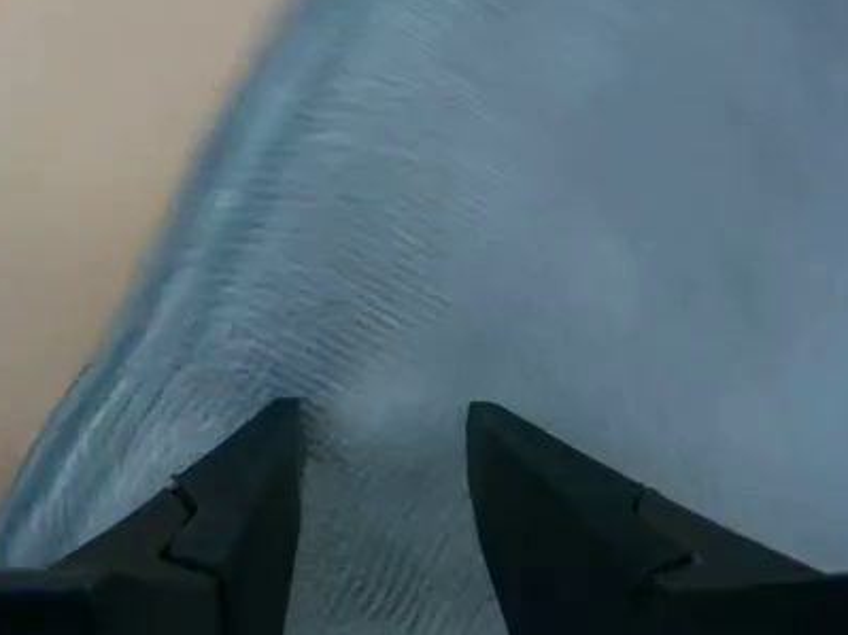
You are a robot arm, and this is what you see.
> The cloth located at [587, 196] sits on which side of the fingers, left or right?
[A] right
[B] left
A
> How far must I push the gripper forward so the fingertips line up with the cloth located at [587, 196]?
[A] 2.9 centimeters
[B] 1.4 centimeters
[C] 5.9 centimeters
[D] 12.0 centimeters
A
